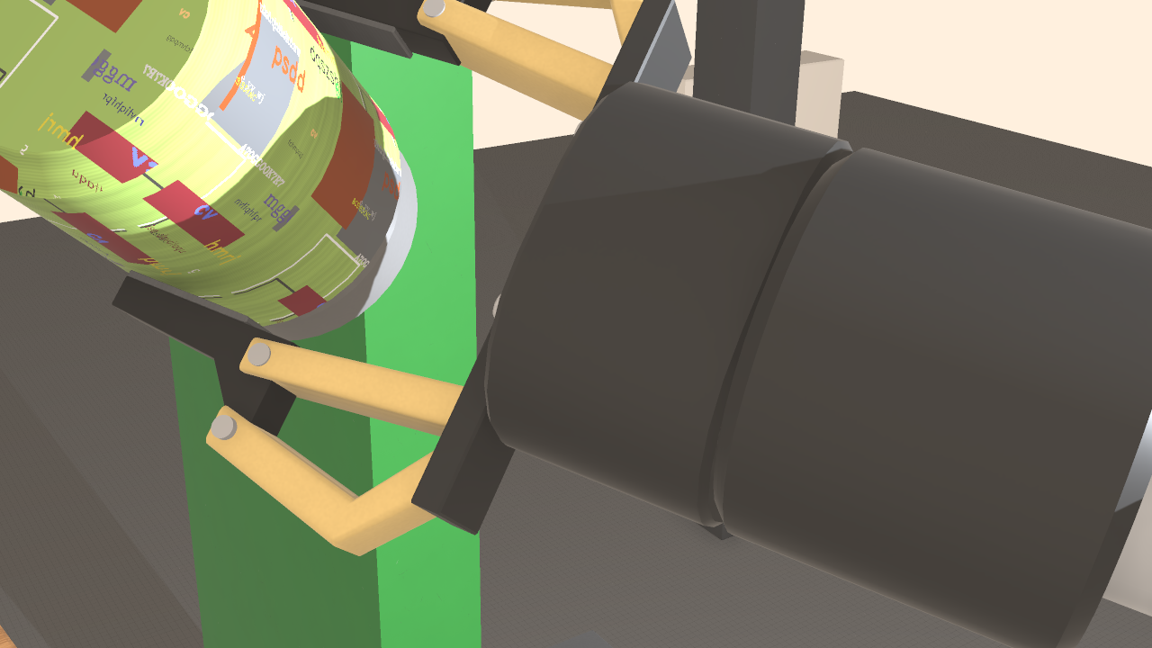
Report the point-to-point distance between the surface at (618,436) and the jar at (207,152). Report lengths in centimetres.
9
The jar at (207,152) is how far from the camera (centimetres)?
23
Along the viewing direction, how far away is the surface at (905,620) (centimetres)?
225
Say whether the surface at (398,49) is located less than 20 centimetres from the camera that shot this.
No.
Determine whether the surface at (618,436) or the surface at (768,24) is closer to the camera.
surface at (618,436)
Give me the depth of the surface at (566,202). Report lengths in centimetres.
22
Depth to the surface at (193,84), please. Report lengths in centimetres.
22
